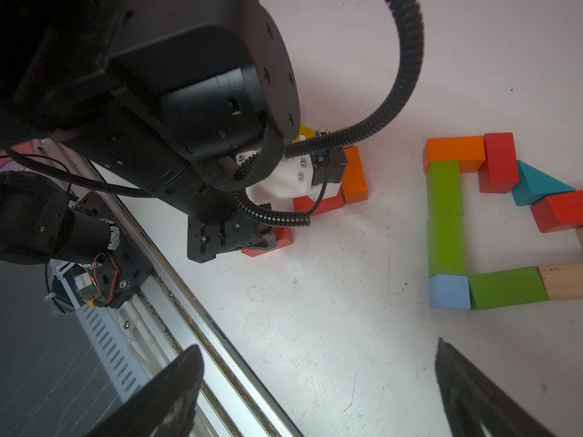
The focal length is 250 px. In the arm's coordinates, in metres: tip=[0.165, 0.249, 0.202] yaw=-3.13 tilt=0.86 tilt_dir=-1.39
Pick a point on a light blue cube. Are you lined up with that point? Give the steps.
Light blue cube: pixel (449, 291)
Where the gripper would land if lowered straight down: (355, 336)
Offset right in the image: about 0.096 m
Offset up in the image: about 0.041 m
Image right, in the arm's axes = (cos(yaw), sin(yaw)) = (cos(-3.13), sin(-3.13)) = (-1.000, -0.012)
Image up, in the arm's axes = (-sin(yaw), cos(yaw)) = (0.012, -1.000)
Move = offset right * image right + offset up * image up = 0.096 * (-1.000, -0.012) + 0.041 * (0.012, -1.000) = (-0.096, -0.042) m
Target = tip + move = (0.165, 0.249) + (-0.096, -0.042) = (0.069, 0.207) m
Distance to move = sqrt((-0.096)^2 + (-0.042)^2) = 0.105 m
Lined up (within 0.02 m)? 0.105 >= 0.02, so no
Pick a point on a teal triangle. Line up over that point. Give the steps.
Teal triangle: pixel (535, 184)
Where the gripper would land if lowered straight down: (355, 336)
Offset right in the image: about 0.197 m
Offset up in the image: about 0.142 m
Image right, in the arm's axes = (cos(yaw), sin(yaw)) = (cos(-3.13), sin(-3.13)) = (-1.000, -0.012)
Image up, in the arm's axes = (-sin(yaw), cos(yaw)) = (0.012, -1.000)
Move = offset right * image right + offset up * image up = 0.197 * (-1.000, -0.012) + 0.142 * (0.012, -1.000) = (-0.195, -0.144) m
Target = tip + move = (0.165, 0.249) + (-0.195, -0.144) = (-0.030, 0.105) m
Distance to move = sqrt((-0.195)^2 + (-0.144)^2) = 0.242 m
Lined up before the move (within 0.02 m)? 0.242 >= 0.02, so no
